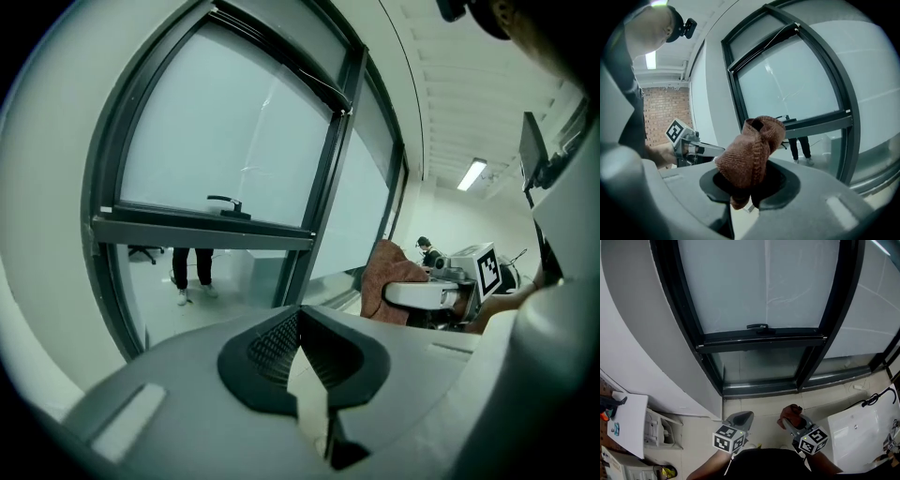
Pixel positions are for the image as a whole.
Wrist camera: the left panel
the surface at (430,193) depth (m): 2.538
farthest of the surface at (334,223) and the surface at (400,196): surface at (400,196)
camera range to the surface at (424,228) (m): 2.628
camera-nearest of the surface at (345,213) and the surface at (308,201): surface at (308,201)
